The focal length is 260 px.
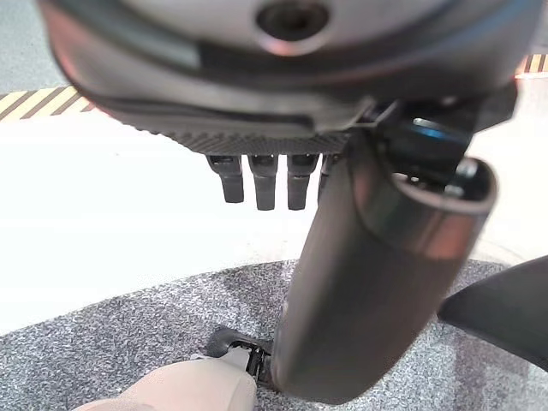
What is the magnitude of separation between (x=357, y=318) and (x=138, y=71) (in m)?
0.069

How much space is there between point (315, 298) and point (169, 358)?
1.530 feet

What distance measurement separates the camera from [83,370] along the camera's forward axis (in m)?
0.402

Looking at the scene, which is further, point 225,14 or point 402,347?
point 402,347

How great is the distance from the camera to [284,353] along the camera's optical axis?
0.080m

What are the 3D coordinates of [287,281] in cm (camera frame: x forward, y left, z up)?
(48.1, 0.0, -12.2)

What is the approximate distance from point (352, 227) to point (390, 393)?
1.852ft

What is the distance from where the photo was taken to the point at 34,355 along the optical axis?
396mm

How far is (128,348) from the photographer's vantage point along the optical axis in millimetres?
423

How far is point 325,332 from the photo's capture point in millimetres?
66

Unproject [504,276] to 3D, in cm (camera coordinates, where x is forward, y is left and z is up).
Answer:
(42.0, -35.1, -9.8)

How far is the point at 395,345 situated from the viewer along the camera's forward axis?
0.211ft

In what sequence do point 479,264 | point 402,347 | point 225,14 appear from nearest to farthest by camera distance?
1. point 225,14
2. point 402,347
3. point 479,264

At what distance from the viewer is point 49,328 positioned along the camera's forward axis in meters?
0.411

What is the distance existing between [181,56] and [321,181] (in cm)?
12.7

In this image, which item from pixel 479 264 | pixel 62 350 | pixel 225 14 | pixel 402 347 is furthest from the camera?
pixel 479 264

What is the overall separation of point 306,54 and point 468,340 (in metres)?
0.665

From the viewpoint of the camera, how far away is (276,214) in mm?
519

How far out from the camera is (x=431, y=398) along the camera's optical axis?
48.5 centimetres

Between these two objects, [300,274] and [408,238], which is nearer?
[408,238]

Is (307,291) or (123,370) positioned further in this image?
(123,370)

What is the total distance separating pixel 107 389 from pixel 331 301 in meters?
0.510

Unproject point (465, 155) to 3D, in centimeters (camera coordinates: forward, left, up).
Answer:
(5.6, -3.9, 1.3)
